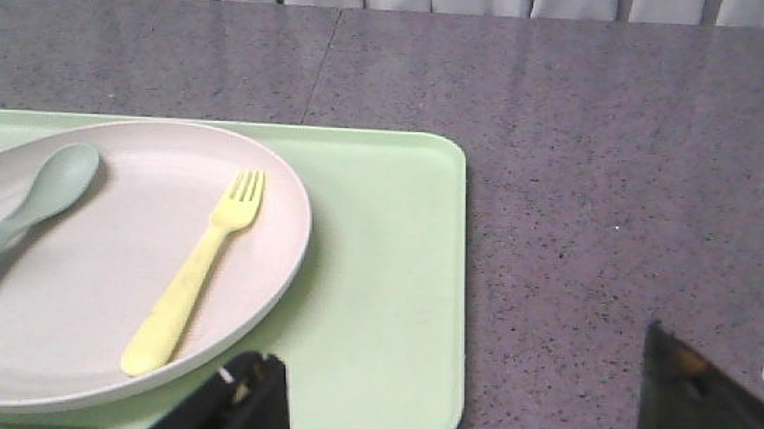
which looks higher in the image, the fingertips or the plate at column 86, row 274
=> In the image, the plate at column 86, row 274 appears higher than the fingertips.
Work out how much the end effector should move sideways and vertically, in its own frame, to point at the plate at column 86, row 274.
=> Aligning the claw with the plate at column 86, row 274 in gripper coordinates takes 20.7 cm to the left and 10.3 cm down.
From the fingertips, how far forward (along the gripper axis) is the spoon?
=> That'd be 32.1 cm.
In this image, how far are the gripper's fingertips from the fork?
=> My estimate: 27.9 cm.
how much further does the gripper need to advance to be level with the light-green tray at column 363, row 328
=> Approx. 22.6 cm.
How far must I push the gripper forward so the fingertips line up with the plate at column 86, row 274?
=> 25.4 cm or so.
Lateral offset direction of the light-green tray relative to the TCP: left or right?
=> Left.
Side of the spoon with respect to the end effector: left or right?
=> It's left for the spoon.
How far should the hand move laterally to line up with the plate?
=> Maybe 20.7 cm to the left.
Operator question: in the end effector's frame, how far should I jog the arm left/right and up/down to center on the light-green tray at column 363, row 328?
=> It's 4.9 cm to the left and 12.0 cm down in the gripper's frame.
